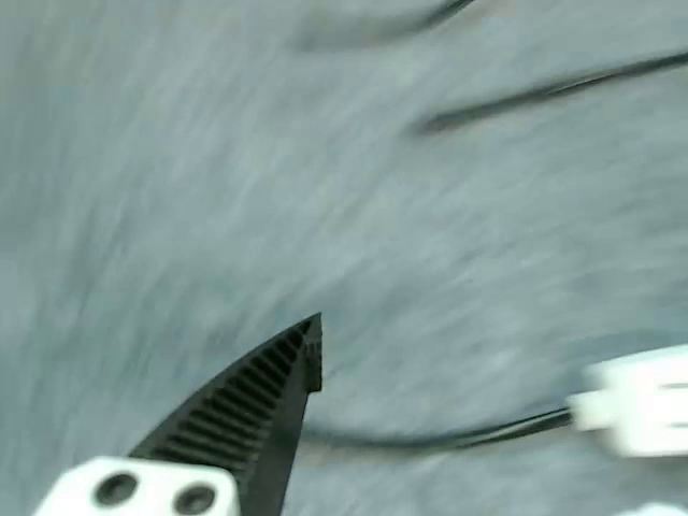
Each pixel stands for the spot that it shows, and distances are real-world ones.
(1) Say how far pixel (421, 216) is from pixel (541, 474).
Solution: 9.5 centimeters
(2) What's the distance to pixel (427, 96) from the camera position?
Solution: 17.5 centimeters
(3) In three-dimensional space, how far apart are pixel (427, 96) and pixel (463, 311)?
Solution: 7.8 centimeters
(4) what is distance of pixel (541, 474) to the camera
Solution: 16.2 centimeters
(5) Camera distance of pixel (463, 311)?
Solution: 16.9 centimeters
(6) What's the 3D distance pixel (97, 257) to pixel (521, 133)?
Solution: 16.2 centimeters
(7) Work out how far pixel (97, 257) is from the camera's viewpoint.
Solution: 18.5 centimeters
